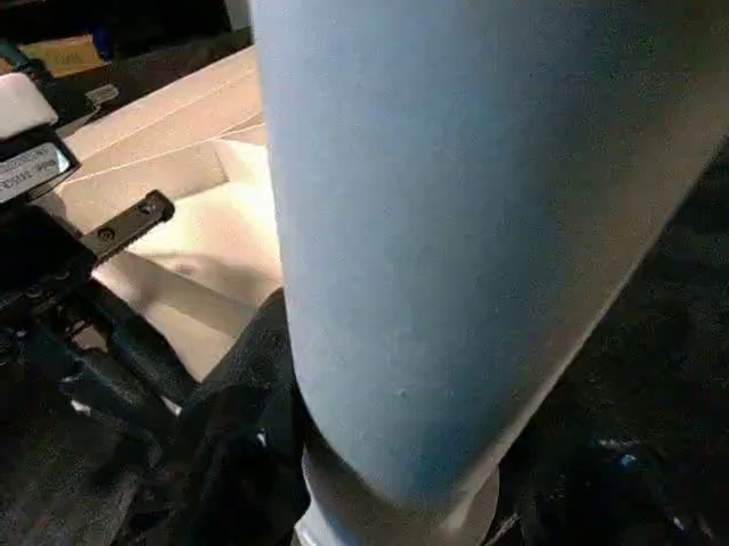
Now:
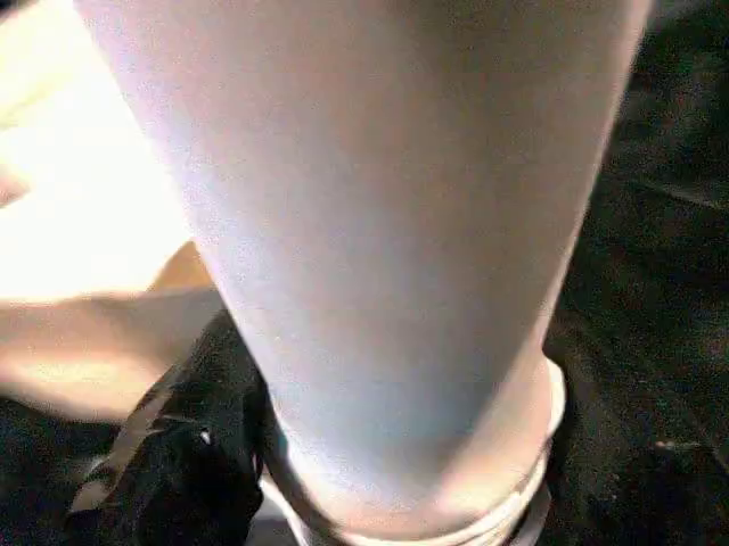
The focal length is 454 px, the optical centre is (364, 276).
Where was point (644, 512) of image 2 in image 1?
out of view
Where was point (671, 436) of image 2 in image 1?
on the gripper
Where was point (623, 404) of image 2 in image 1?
on the gripper
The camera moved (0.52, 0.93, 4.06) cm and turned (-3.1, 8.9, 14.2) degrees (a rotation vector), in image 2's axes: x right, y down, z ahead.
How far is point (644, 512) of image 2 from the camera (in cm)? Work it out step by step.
Match in image 1: out of view, so can't triangulate
Estimated depth: about 5.9 cm
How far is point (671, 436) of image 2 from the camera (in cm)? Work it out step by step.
Match in image 1: it moves with the camera, so can't triangulate
Estimated depth: about 6.0 cm
